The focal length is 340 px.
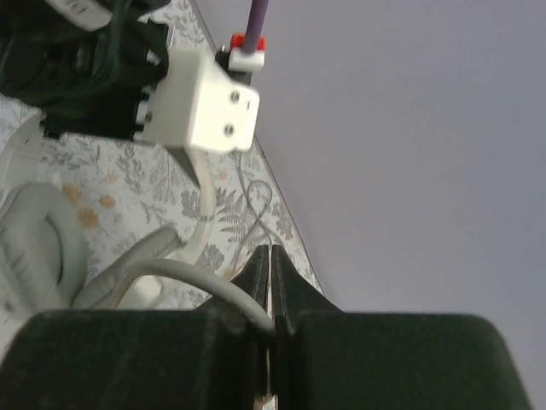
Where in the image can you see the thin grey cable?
[200,286]

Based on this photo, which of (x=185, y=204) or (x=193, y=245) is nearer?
(x=193, y=245)

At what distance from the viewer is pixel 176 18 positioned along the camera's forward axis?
0.67m

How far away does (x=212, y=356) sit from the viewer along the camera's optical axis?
0.04m

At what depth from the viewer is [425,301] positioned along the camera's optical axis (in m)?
0.57

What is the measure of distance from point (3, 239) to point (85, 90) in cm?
14.8

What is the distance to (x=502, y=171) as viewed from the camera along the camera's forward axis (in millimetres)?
442

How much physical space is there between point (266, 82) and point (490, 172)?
430 millimetres

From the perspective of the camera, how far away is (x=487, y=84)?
0.43 meters

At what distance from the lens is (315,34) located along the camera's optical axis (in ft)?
1.87

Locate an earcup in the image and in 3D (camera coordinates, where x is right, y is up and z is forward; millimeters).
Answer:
(34, 244), at (-188, -28, 262)

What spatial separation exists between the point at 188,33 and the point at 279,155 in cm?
30.7

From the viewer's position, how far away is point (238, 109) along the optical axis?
199 millimetres

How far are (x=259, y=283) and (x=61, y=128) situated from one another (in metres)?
0.21

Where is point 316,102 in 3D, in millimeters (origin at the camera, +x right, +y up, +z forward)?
(79, 192, 608)

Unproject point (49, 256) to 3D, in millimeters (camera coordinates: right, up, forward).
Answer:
(-189, -40, 280)

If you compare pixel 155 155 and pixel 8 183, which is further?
pixel 155 155

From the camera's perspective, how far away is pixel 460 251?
1.674 feet

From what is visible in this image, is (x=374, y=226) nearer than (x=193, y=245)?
No
